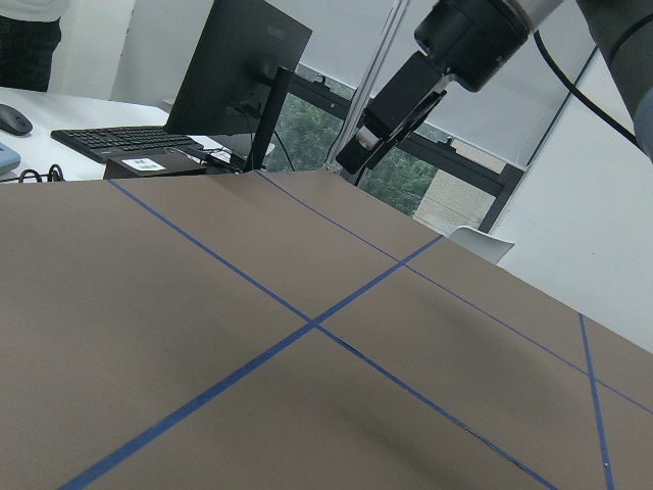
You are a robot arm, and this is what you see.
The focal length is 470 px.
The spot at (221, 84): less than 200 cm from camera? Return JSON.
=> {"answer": true}
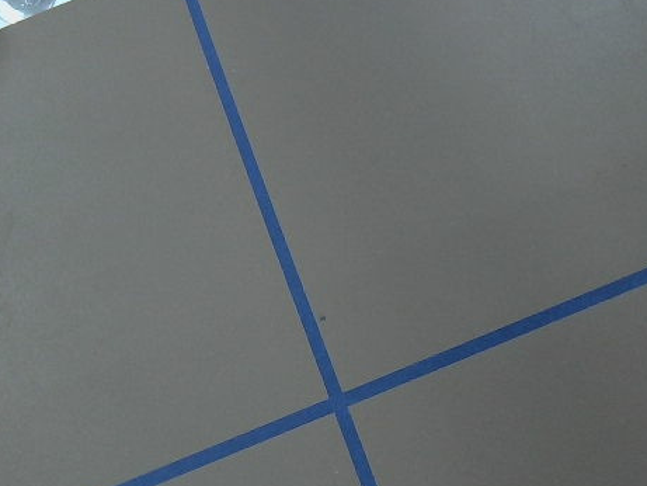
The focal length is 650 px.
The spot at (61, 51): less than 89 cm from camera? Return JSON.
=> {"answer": true}
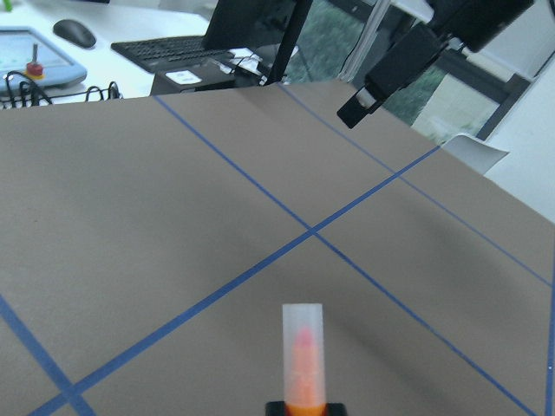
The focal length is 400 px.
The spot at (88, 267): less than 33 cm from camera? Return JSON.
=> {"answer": false}
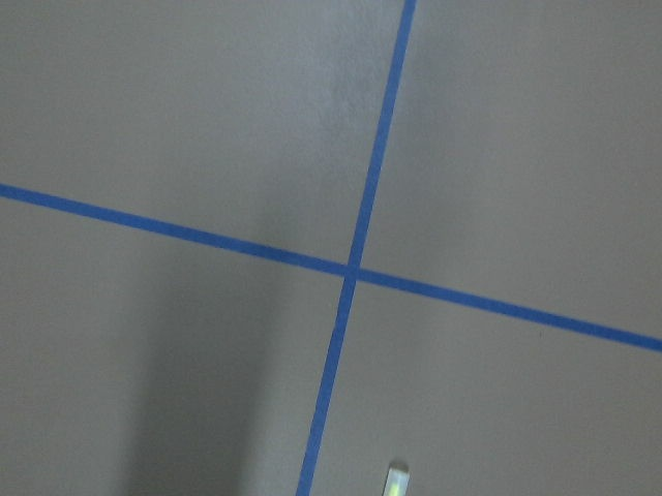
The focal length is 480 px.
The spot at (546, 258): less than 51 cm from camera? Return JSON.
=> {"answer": true}
